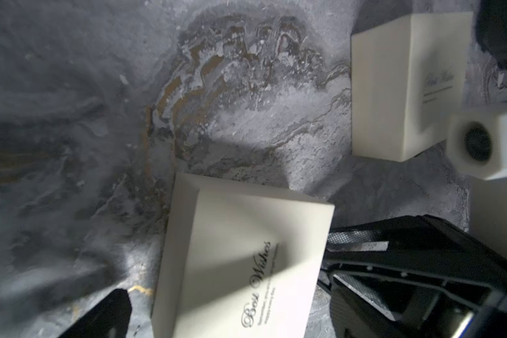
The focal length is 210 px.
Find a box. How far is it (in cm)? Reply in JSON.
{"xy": [409, 56], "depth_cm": 12.2}
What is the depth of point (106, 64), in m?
0.087
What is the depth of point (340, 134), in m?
0.160
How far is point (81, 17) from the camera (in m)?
0.081
